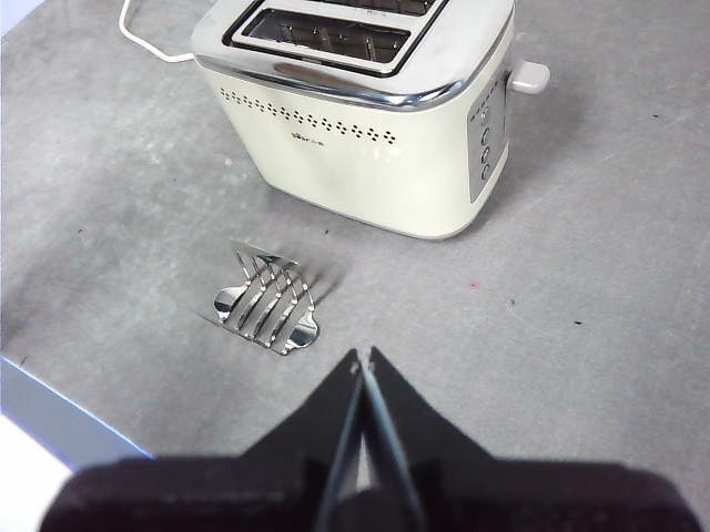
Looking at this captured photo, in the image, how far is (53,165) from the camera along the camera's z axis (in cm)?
66.4

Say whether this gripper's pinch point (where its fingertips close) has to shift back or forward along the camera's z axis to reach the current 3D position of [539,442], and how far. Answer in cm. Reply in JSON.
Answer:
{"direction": "forward", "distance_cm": 24.8}

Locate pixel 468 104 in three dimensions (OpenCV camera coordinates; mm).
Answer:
(73, -111, 347)

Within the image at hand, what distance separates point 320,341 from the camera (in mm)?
452

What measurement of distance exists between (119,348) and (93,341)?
3.3cm

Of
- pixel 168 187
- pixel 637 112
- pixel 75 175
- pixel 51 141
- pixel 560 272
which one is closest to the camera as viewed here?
pixel 560 272

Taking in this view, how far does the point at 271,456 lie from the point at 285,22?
1.316ft

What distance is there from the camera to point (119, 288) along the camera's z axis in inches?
20.98

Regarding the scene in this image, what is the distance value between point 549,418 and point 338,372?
0.317 m

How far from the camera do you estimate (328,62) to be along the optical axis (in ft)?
1.195

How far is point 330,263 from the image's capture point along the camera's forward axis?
19.43 inches

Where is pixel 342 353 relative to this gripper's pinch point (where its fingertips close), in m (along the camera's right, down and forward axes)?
(-0.020, 0.049, 0.319)

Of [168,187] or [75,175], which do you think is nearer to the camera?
[168,187]

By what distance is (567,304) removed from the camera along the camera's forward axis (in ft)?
1.383

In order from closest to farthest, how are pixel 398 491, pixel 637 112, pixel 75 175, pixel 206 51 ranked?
pixel 398 491 → pixel 206 51 → pixel 637 112 → pixel 75 175

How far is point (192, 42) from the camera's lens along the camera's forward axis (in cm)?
41.4

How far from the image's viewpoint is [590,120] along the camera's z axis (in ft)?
1.696

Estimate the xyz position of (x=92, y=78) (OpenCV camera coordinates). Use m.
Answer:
(-0.406, -0.279, 0.752)

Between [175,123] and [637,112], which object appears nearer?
[637,112]

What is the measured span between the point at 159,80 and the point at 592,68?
568mm

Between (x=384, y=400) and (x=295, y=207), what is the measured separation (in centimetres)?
45.6

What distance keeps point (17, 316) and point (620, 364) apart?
593 mm

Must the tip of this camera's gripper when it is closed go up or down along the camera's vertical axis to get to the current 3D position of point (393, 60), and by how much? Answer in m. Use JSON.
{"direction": "up", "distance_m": 0.171}

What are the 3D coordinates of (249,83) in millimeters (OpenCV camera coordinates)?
(-89, -141, 390)

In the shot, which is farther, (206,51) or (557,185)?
(557,185)

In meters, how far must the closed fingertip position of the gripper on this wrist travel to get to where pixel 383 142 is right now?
0.273

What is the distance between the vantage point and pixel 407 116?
337mm
